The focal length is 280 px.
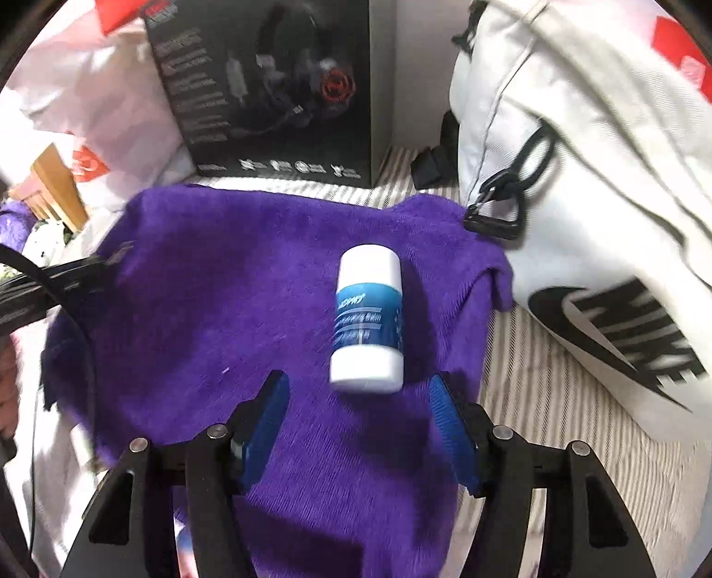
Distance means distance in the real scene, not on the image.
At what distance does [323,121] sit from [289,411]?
207 mm

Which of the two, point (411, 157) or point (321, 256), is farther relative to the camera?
point (411, 157)

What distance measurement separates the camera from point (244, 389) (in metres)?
0.148

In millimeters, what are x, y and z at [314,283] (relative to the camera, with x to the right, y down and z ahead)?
(-27, -4, 184)

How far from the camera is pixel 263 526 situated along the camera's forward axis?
10.5 centimetres

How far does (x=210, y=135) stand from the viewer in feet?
0.744

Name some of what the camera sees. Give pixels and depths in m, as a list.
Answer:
- purple towel (244, 276): 0.192 m

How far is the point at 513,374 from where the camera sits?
15.1cm

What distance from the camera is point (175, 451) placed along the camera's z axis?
0.207 feet

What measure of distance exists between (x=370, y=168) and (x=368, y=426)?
0.196 meters

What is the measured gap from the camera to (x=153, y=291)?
0.625 feet

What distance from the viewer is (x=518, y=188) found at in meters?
0.108

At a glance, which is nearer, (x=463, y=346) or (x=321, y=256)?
(x=463, y=346)

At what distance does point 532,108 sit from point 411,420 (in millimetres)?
165

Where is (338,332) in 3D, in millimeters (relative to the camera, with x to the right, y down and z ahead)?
(-9, 21, 137)

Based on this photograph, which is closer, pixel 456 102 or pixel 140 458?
pixel 140 458

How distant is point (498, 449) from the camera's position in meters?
0.064

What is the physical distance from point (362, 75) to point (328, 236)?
0.119 metres
